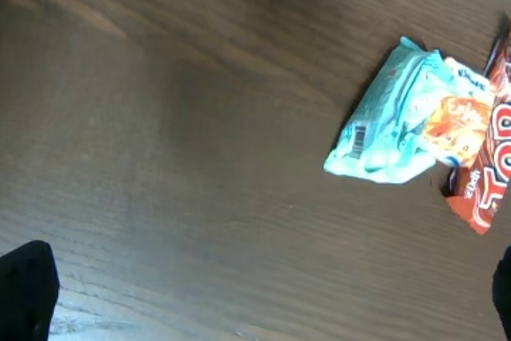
**Give the straight-line distance between the red-orange packet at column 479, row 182 and the tool tip.**
The red-orange packet sits 302mm from the gripper's fingertips.

**Should the end effector go left or right so it's aligned with the barcode at column 356, row 152?**
The lateral correction needed for the barcode at column 356, row 152 is to the right.

**Tell me whether the jaws would still fall short of the barcode at column 356, row 152 once pushed 100mm along their axis. Write 1 for yes and 0 for no.**
1

